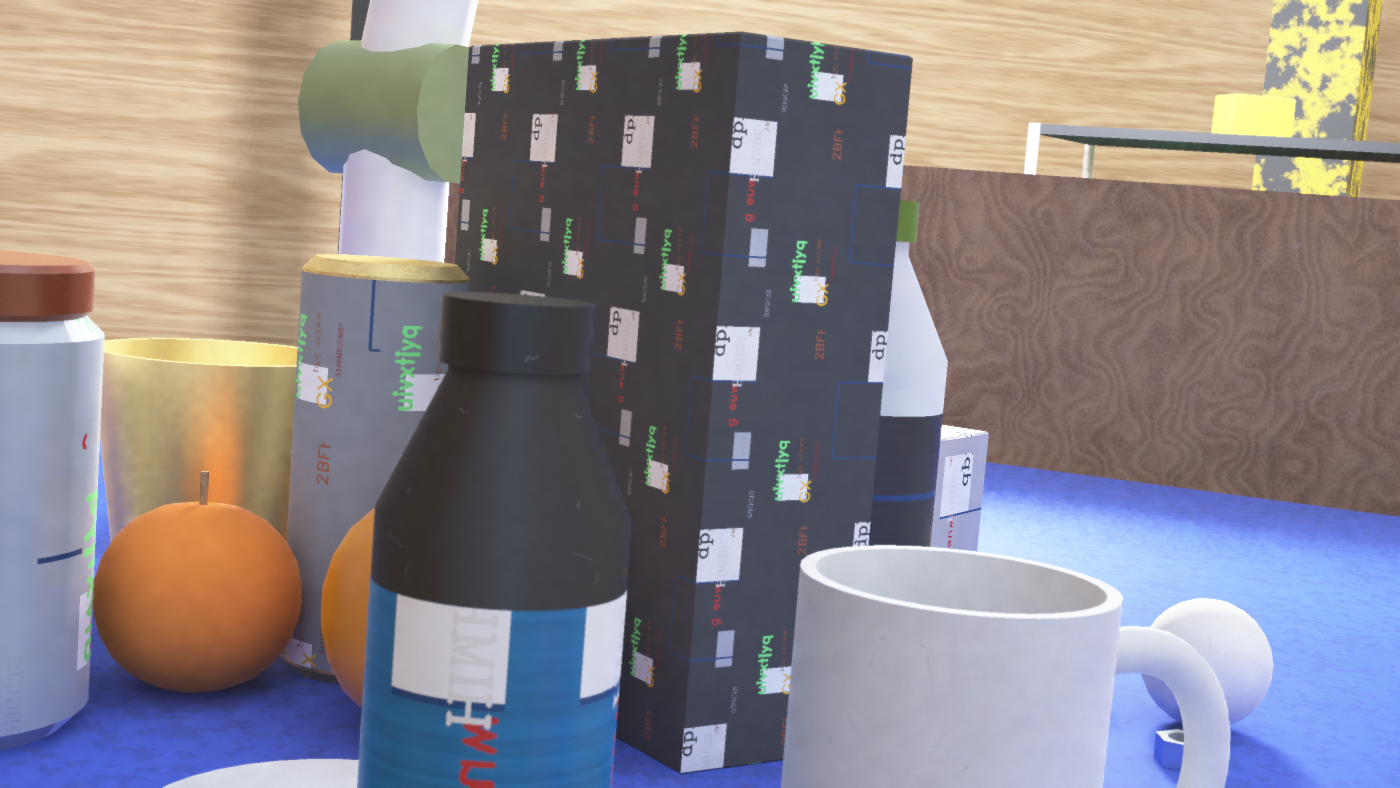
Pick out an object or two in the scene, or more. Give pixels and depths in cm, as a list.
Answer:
- box [705, 328]: 49.8 cm

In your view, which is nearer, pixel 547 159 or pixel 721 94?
pixel 721 94

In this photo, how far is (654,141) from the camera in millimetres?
520

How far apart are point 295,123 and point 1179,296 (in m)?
2.475

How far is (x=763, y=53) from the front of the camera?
0.490 m

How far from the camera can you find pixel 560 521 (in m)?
0.337

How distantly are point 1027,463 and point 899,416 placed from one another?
662 millimetres

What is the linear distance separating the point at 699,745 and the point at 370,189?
0.442m

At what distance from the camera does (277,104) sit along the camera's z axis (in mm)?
3338

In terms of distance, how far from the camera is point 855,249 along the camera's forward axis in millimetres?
517

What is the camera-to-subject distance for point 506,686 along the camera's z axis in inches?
13.24

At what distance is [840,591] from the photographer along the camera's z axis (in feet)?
1.149

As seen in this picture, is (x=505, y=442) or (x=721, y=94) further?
(x=721, y=94)

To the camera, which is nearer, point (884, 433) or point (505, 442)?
point (505, 442)

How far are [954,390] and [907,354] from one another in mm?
666

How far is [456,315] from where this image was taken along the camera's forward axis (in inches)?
13.52

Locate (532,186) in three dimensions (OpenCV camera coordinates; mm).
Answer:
(-54, -67, 580)

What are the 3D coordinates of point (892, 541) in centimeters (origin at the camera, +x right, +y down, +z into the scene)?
(6.1, 4.7, 56.8)
